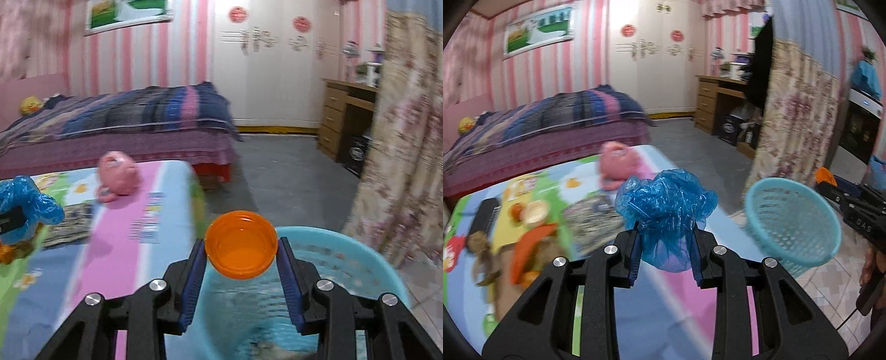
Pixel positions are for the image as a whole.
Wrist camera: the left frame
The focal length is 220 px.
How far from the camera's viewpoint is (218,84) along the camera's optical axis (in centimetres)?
231.0

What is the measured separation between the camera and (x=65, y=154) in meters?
1.10

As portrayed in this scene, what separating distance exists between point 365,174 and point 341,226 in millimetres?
590

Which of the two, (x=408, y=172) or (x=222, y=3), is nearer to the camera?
(x=408, y=172)

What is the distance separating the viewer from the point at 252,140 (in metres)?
2.33

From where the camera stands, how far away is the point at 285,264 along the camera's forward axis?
9.1 centimetres

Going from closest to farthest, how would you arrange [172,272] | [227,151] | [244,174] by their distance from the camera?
[172,272] → [227,151] → [244,174]

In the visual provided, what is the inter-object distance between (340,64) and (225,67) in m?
1.46

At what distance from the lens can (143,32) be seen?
243.1 cm

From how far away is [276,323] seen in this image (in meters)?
0.36

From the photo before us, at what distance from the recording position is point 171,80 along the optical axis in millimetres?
2800

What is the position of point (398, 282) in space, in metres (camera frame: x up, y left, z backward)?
(-0.126, -0.214, -0.189)

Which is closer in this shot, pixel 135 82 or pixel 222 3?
pixel 222 3

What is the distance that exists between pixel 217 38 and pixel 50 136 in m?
1.90

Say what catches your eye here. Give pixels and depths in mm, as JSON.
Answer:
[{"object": "orange cap", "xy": [241, 250], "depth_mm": 113}, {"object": "basket", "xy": [366, 259], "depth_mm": 247}]

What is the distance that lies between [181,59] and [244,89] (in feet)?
3.46

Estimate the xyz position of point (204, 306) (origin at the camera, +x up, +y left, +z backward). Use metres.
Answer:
(-0.130, 0.021, -0.206)

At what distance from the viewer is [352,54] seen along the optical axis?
1.59 metres
